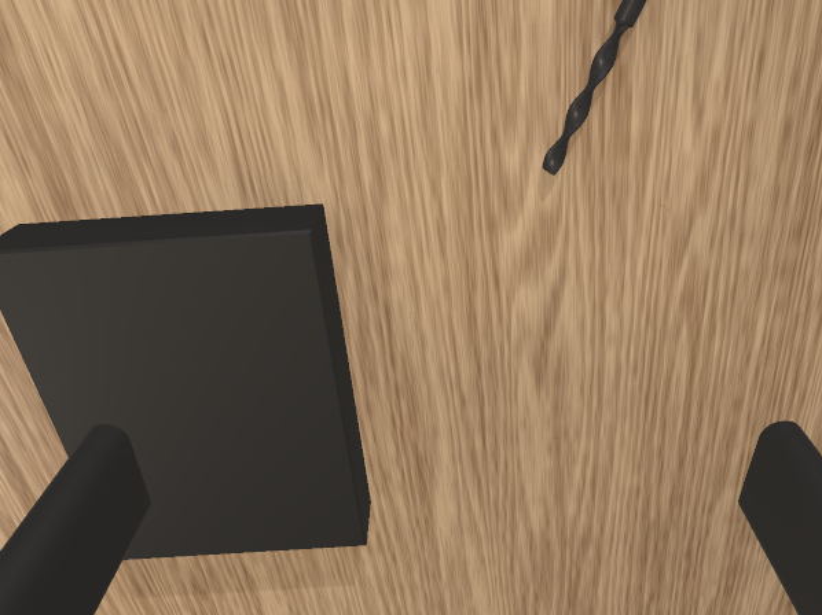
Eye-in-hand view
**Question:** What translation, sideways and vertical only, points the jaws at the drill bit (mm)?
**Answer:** right: 41, up: 42

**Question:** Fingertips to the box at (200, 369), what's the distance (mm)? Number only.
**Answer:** 113

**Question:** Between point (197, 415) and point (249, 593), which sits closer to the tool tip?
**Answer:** point (197, 415)

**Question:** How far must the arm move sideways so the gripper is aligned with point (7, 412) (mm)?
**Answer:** left: 153

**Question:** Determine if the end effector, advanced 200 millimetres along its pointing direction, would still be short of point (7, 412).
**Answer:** No.

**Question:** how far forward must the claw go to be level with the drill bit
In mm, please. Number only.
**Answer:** 102

